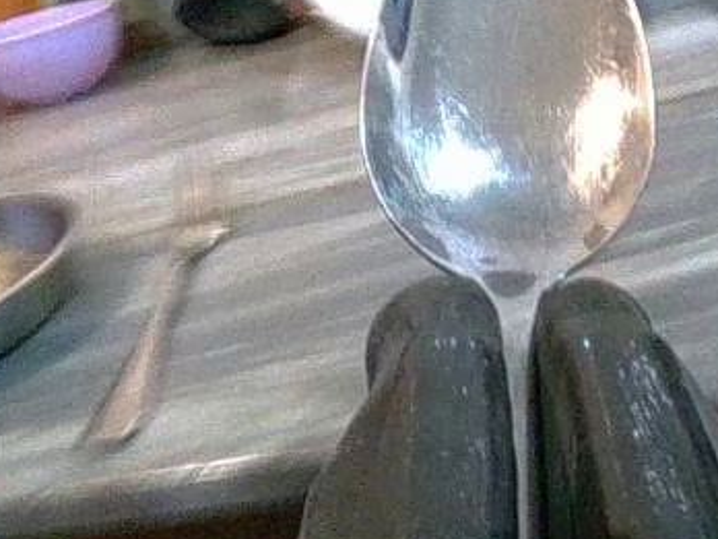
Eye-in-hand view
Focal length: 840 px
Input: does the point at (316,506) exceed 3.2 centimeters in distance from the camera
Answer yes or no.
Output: Yes
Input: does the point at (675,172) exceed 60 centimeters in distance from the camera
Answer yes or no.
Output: No
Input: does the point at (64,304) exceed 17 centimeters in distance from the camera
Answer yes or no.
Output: Yes
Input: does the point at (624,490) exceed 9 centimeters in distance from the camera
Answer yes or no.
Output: No
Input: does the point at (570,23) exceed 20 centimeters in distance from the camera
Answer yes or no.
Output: No
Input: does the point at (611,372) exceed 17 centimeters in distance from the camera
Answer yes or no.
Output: No
